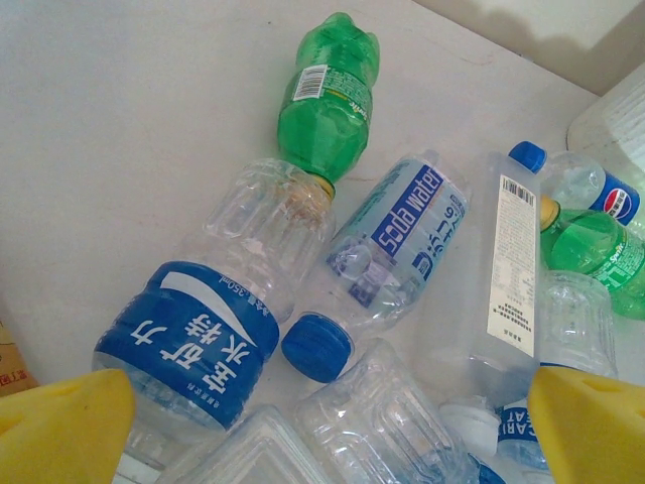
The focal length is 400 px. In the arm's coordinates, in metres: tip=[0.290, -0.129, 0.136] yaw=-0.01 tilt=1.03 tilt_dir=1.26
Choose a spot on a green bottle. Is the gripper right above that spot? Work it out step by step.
Green bottle: at (328, 100)
Spot straight below the gripper: (247, 417)
Error right in the picture ≈ 0.030 m
Error up in the picture ≈ 0.173 m
Picture right, in the arm's axes = (cos(yaw), sin(yaw)) = (cos(-0.01), sin(-0.01)) = (1.000, -0.010)
Picture up, in the arm's axes = (-sin(yaw), cos(yaw)) = (0.010, 1.000)
Move = error right * picture right + error up * picture up = 0.030 * (1.000, -0.010) + 0.173 * (0.010, 1.000) = (0.032, 0.173) m
Goal = tip + move = (0.290, -0.129) + (0.032, 0.173) = (0.322, 0.044) m
Distance to move = sqrt(0.032^2 + 0.173^2) = 0.176 m
Lined up (within 0.02 m)? 0.176 >= 0.02, so no
